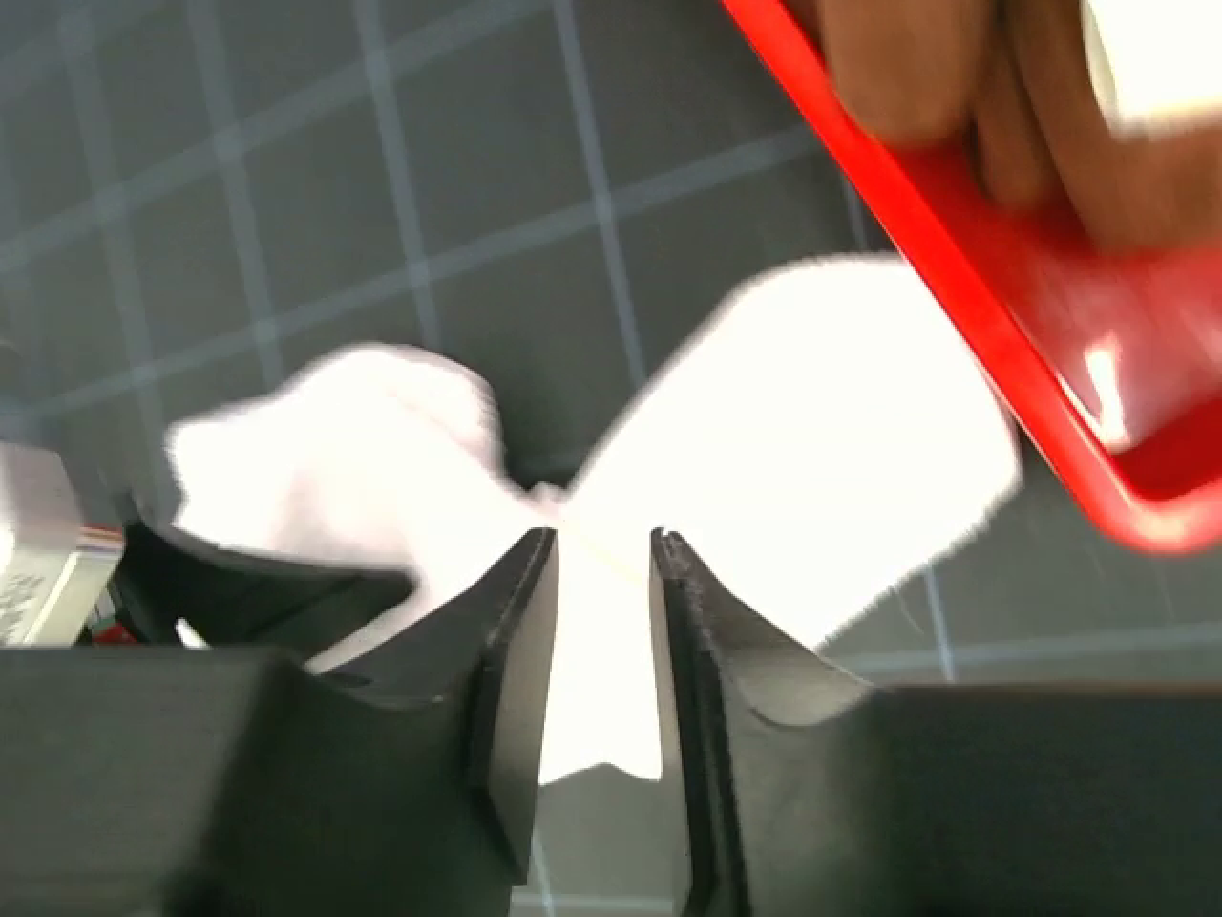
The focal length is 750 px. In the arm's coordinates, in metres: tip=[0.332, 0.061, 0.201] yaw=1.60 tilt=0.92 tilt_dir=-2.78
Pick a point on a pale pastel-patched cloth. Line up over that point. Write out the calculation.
Pale pastel-patched cloth: pixel (821, 440)
Where the gripper would land: (773, 492)
Error right in the picture ≈ 0.019 m
Error up in the picture ≈ 0.021 m
Picture right, in the arm's axes = (cos(yaw), sin(yaw)) = (cos(1.60), sin(1.60)) = (-0.029, 1.000)
Picture up, in the arm's axes = (-sin(yaw), cos(yaw)) = (-1.000, -0.029)
Move = error right · picture right + error up · picture up = 0.019 · (-0.029, 1.000) + 0.021 · (-1.000, -0.029) = (-0.022, 0.018) m
Goal = tip + move = (0.332, 0.061) + (-0.022, 0.018) = (0.310, 0.079) m
Distance to move = √((-0.022)² + 0.018²) = 0.028 m
Lined up before the move (within 0.02 m)? 0.028 ≥ 0.02, so no
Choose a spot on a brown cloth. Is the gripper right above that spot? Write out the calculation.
Brown cloth: pixel (927, 71)
Where the gripper would land: (773, 492)
Error right in the picture ≈ 0.059 m
Error up in the picture ≈ 0.119 m
Picture right, in the arm's axes = (cos(yaw), sin(yaw)) = (cos(1.60), sin(1.60)) = (-0.029, 1.000)
Picture up, in the arm's axes = (-sin(yaw), cos(yaw)) = (-1.000, -0.029)
Move = error right · picture right + error up · picture up = 0.059 · (-0.029, 1.000) + 0.119 · (-1.000, -0.029) = (-0.121, 0.056) m
Goal = tip + move = (0.332, 0.061) + (-0.121, 0.056) = (0.211, 0.117) m
Distance to move = √((-0.121)² + 0.056²) = 0.133 m
Lined up (within 0.02 m)? 0.133 ≥ 0.02, so no
